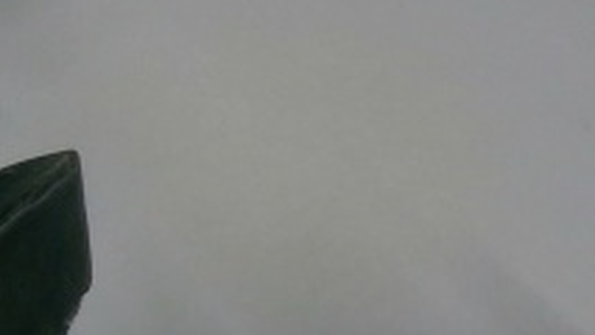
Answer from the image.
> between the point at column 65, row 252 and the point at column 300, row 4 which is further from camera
The point at column 300, row 4 is deeper.
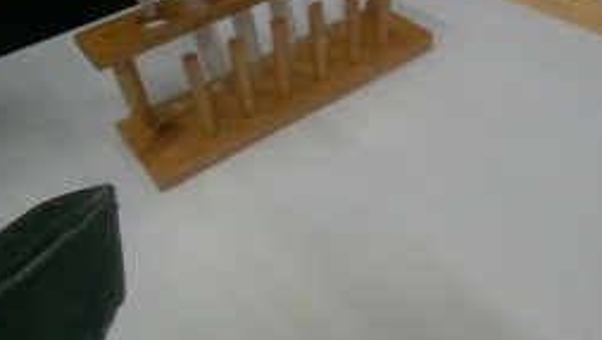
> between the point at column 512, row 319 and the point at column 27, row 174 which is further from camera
The point at column 27, row 174 is deeper.
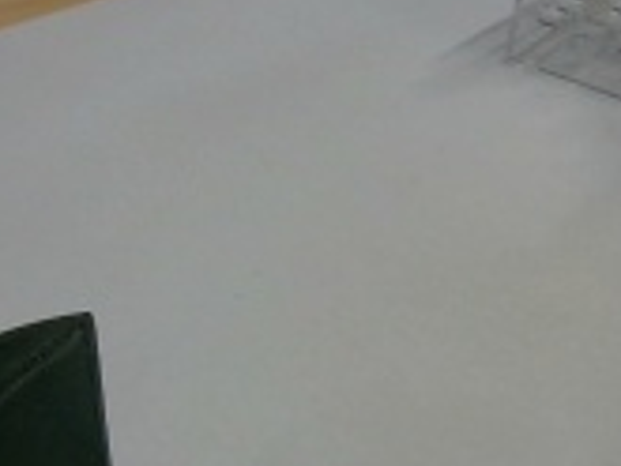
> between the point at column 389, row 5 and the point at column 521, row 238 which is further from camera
The point at column 389, row 5 is deeper.
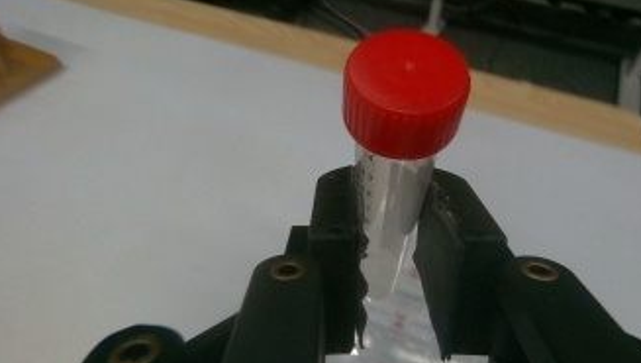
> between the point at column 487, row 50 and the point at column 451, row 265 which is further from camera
The point at column 487, row 50 is deeper.
